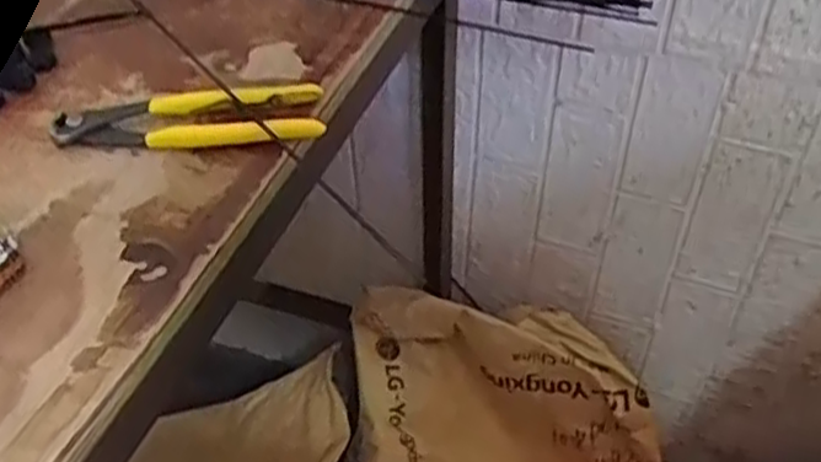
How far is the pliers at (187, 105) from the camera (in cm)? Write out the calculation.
Edges: (53, 141), (320, 120)
True size parallel to the image plane ≈ 16.8 cm
Apparent size = √((320 - 53)² + (141 - 120)²) = 268 px
Focal length ≈ 870 px
Depth = focal length · true size / apparent size = 870 · 16.8 / 268 = 54.5 cm
